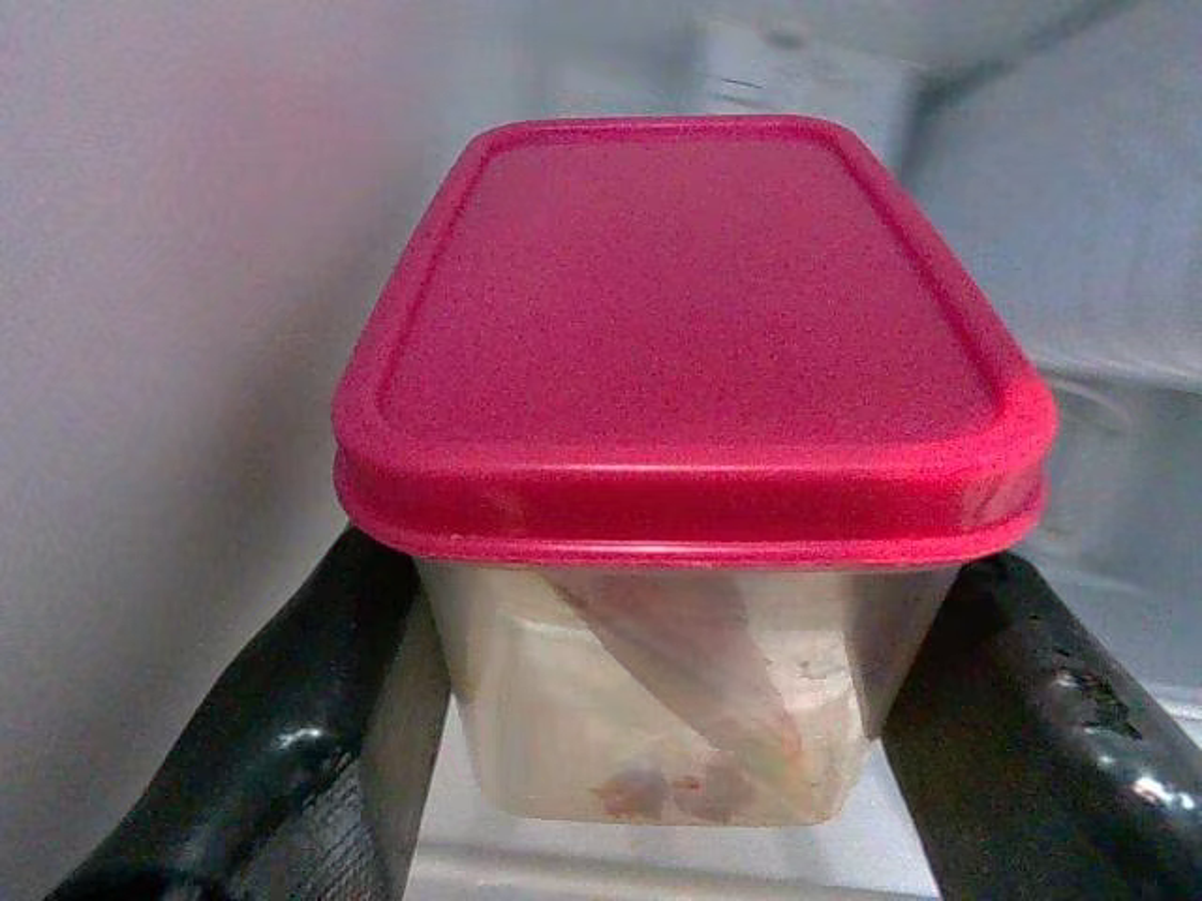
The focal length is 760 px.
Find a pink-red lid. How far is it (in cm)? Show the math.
Pixel: (686, 359)
Edge pixels: (359, 341), (1013, 341)
Size in the image = 1013 - 359 = 654 px
Physical size: about 6.0 cm
Depth = focal length * physical size / size in the image = 760 * 6.0 / 654 = 7.0 cm
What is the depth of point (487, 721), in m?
0.083
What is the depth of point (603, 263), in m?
0.082
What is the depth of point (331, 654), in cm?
6.2
